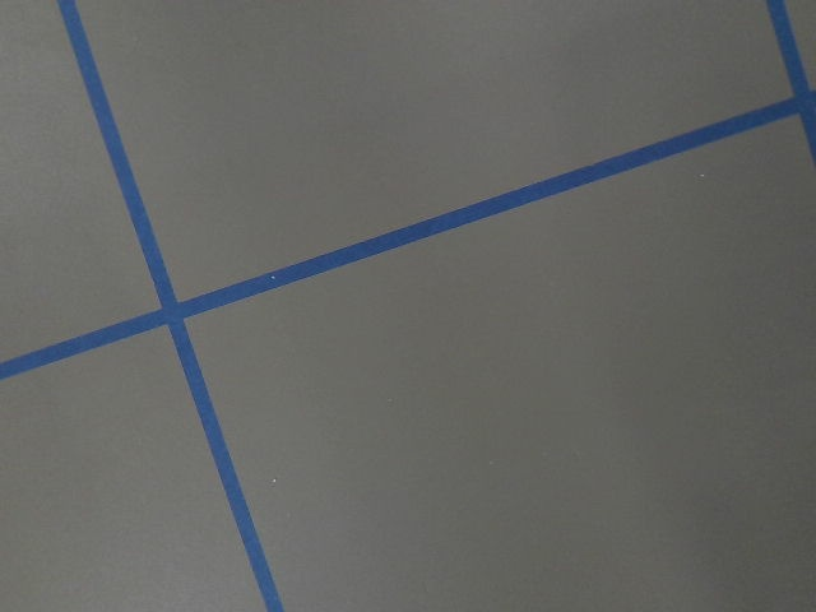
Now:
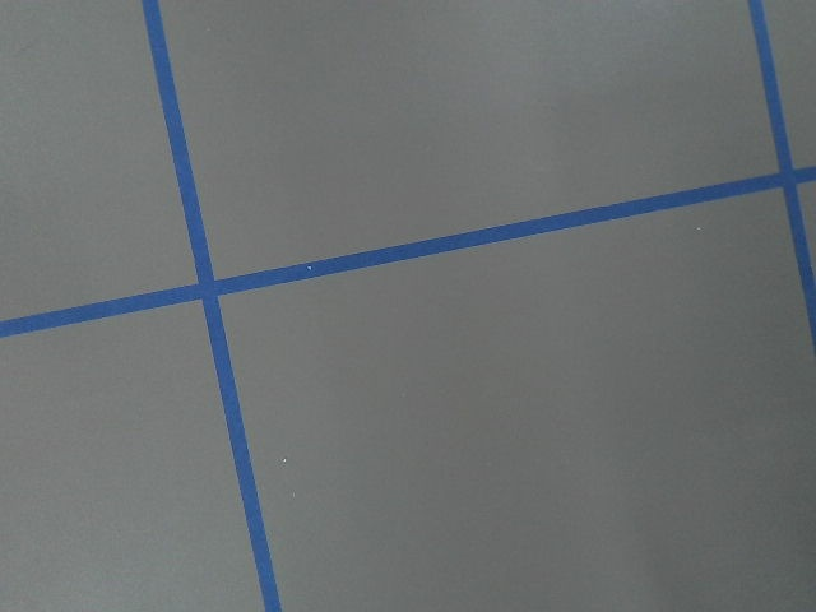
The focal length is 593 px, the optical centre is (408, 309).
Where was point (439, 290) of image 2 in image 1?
[414, 283]
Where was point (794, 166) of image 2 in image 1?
[810, 87]
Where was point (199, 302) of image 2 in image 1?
[165, 328]
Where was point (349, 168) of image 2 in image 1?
[301, 165]
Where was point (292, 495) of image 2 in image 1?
[288, 516]
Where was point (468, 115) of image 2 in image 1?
[423, 87]
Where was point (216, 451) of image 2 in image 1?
[204, 479]
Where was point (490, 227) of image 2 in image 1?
[462, 207]
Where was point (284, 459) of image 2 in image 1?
[275, 480]
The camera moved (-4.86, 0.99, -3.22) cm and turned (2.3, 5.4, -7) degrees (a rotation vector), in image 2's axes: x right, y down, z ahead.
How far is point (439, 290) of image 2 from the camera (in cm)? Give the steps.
In image 1: (414, 283)
Lens distortion: small
Corrected for the turn = (414, 283) rotated by (-2.3, -5.4, 7) degrees = (360, 304)
Shift in x = 360 - 439 = -79 px
Pixels from centre = 360 - 408 = -48 px
Depth = (focal length · move right - pixels from centre · move ahead) / shift = (593 · (-4.86) - (-48) · (-3.22)) / (-79) = (-2881.98 - 154.56) / (-79) = -3036.54 / (-79) = 38.4 cm
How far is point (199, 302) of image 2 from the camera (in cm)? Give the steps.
In image 1: (165, 328)
Lens distortion: small
Corrected for the turn = (165, 328) rotated by (-2.3, -5.4, 7) degrees = (95, 319)
Shift in x = 95 - 199 = -104 px
Pixels from centre = 95 - 408 = -313 px
Depth = (focal length · move right - pixels from centre · move ahead) / shift = (593 · (-4.86) - (-313) · (-3.22)) / (-104) = (-2881.98 - 1007.86) / (-104) = -3889.84 / (-104) = 37.4 cm
